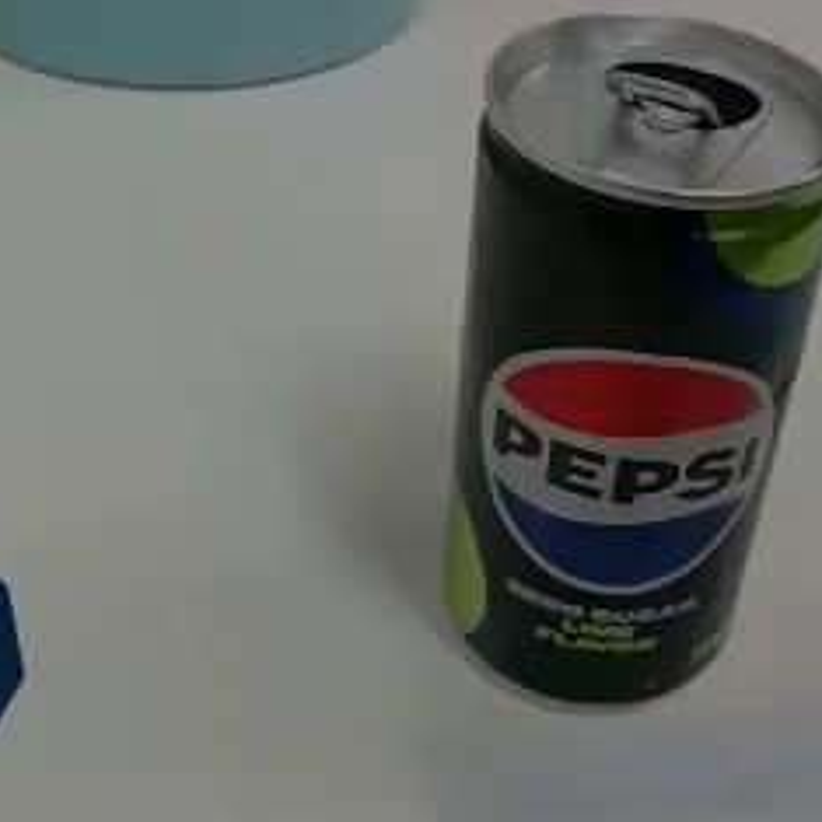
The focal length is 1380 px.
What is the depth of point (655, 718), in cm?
22.7
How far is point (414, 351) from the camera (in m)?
0.301
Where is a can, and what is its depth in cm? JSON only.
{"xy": [645, 264], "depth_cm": 17.9}
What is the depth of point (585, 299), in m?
0.184
